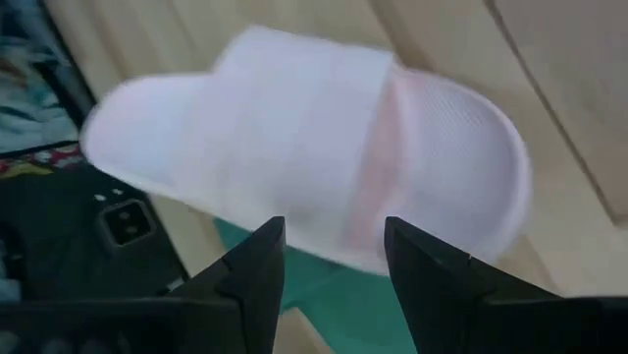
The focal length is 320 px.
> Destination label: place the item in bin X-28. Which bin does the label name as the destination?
The label names bin X-28.
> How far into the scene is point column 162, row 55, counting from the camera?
Around 283 mm.
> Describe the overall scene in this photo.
A pale, pinkish-white slide sandal fills the middle of a slightly blurry view, above a light wood-coloured surface and a green patch. Two dark gripper fingers reach in from the bottom edge. Dark items and some patterned material are visible on the left.
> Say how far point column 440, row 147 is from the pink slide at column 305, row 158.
Around 69 mm.
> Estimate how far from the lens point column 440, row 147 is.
Around 153 mm.
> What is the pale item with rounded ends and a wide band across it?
It is a slide-style slipper.
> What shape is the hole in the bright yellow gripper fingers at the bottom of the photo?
The fingers are black, with no visible hole.
